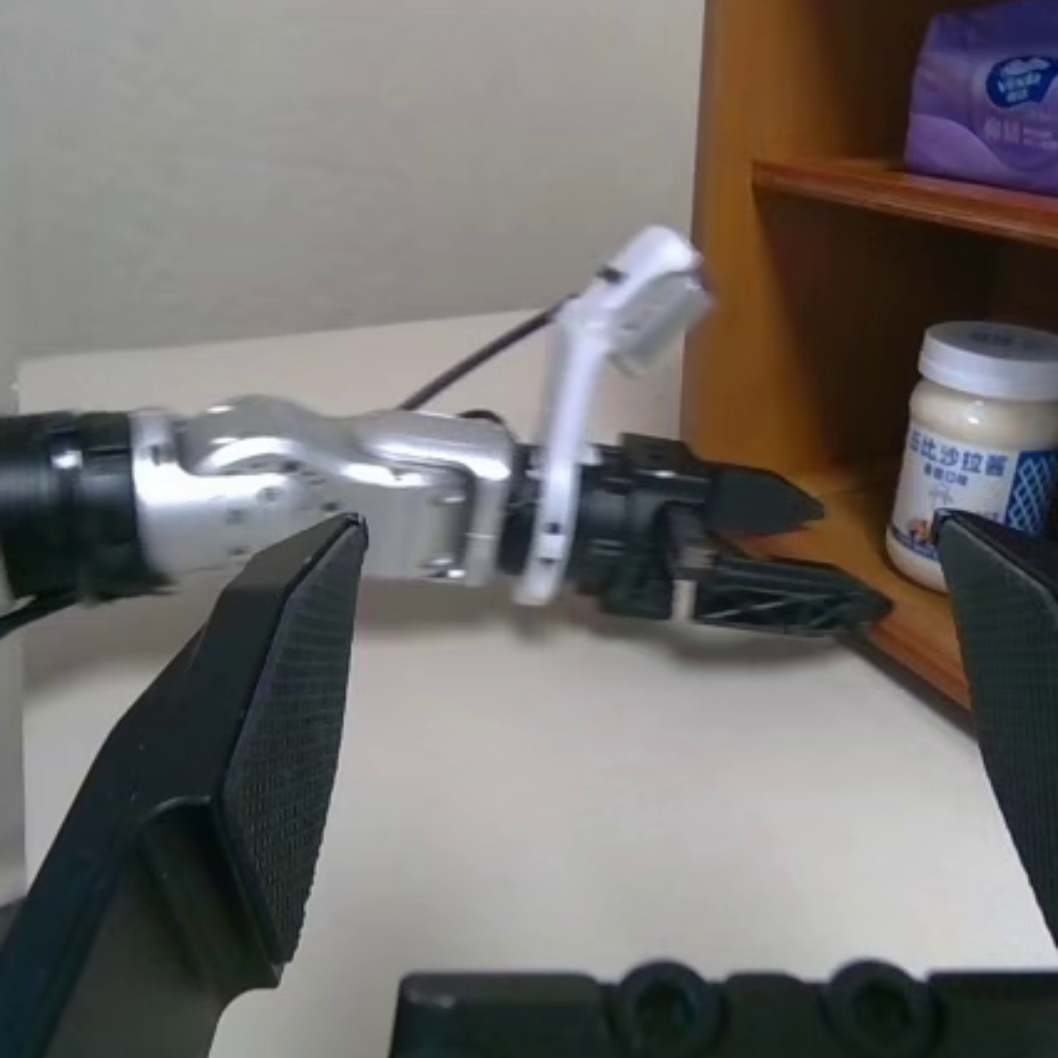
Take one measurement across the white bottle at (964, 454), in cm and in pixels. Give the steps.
Real size ~ 4.6 cm
Endpoints: (907, 443), (1056, 473)
Size in pixels = sqrt((1056 - 907)**2 + (473 - 443)**2) = 152 px
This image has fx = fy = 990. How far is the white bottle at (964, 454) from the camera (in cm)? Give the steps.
Distance from the camera = focal length * real size / size in pixels = 990 * 4.6 / 152 = 30.0 cm
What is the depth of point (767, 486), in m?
0.320
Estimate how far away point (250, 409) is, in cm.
28.5
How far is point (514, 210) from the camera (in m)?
0.858
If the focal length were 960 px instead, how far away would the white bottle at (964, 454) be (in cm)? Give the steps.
Distance from the camera = focal length * real size / size in pixels = 960 * 4.6 / 152 = 29.1 cm
